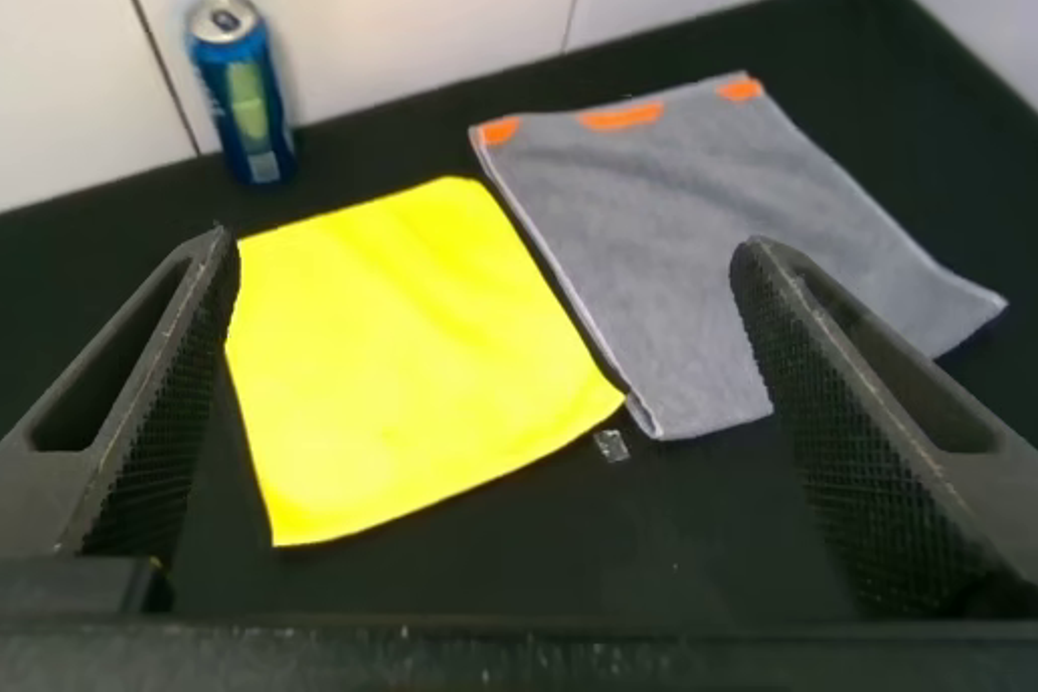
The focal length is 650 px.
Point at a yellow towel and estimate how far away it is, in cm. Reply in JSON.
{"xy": [419, 379], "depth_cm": 53.5}
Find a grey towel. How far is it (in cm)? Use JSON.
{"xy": [642, 180], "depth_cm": 65.3}
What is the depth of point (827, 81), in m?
0.739
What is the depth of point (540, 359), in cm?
55.0
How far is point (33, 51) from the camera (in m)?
0.492
